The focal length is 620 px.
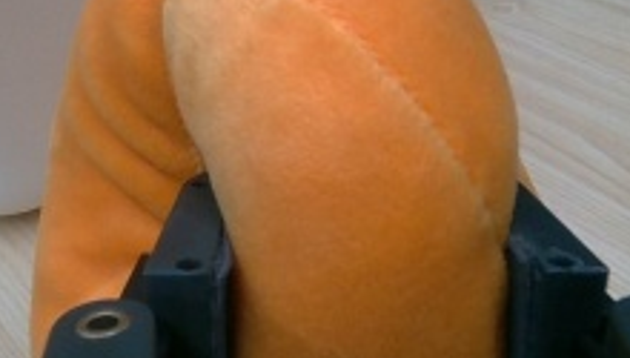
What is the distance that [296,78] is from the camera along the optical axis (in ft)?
0.24

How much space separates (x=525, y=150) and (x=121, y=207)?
18.2cm

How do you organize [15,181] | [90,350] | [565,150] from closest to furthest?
[90,350] → [15,181] → [565,150]

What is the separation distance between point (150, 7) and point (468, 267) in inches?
2.16

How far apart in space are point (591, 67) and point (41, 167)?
0.23m

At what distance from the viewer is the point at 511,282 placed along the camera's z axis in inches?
3.09

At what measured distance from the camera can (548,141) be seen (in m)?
0.24

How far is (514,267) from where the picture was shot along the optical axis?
0.08m

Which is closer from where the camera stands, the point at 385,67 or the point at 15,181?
the point at 385,67

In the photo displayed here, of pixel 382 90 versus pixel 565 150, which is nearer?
pixel 382 90

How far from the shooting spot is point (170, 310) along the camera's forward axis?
0.237 feet

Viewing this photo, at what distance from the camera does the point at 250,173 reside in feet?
0.25

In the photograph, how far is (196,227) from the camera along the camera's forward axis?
82 millimetres

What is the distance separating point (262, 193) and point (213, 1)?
0.03 m

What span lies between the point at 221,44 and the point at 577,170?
193mm

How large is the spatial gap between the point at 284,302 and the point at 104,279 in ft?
0.14

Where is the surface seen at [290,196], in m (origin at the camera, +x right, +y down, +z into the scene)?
(-0.003, 0.002, 0.073)

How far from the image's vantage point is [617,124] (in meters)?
0.25

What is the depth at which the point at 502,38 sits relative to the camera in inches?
11.48

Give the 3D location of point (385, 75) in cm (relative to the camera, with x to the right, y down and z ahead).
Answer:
(0.8, -1.2, 7.3)

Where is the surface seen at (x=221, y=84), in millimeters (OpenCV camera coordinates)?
(-12, -12, 77)

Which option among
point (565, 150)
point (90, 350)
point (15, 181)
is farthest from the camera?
point (565, 150)

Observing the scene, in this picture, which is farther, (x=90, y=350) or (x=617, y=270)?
(x=617, y=270)
